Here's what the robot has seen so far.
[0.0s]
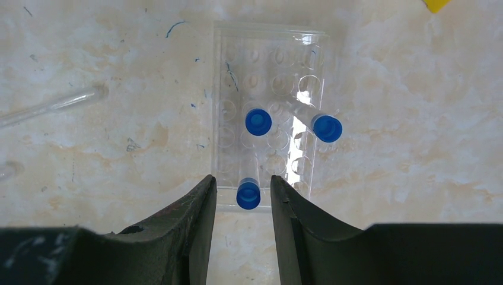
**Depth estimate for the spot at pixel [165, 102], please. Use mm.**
204 mm

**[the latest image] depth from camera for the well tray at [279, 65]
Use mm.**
200 mm

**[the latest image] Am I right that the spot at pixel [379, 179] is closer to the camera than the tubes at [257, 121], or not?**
No

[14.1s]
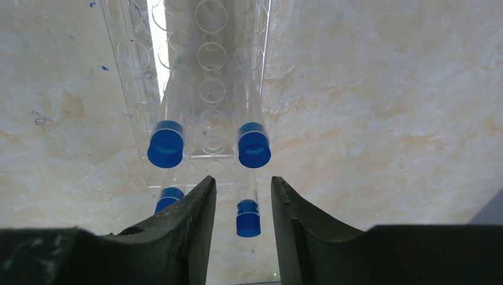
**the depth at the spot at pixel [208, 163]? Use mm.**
214 mm

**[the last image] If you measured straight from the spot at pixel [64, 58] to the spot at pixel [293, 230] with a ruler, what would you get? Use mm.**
163 mm

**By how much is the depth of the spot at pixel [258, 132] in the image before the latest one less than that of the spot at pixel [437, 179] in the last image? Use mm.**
145 mm

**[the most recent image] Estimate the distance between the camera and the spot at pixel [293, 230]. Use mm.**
76 mm

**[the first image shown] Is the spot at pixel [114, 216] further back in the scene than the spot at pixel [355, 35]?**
Yes

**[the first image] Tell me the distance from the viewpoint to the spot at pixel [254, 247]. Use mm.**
243 mm

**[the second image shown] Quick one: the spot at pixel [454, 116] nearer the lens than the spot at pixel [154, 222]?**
No

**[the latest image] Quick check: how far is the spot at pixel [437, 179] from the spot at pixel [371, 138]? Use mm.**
114 mm

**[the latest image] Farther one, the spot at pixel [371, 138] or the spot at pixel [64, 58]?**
The spot at pixel [371, 138]

